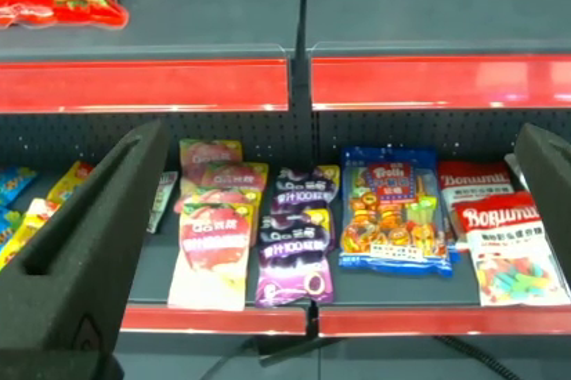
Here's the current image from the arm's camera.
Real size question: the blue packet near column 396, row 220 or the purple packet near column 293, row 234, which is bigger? blue packet
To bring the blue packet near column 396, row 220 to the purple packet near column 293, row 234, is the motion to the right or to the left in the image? left
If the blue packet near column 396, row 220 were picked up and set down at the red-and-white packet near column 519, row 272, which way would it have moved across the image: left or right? right
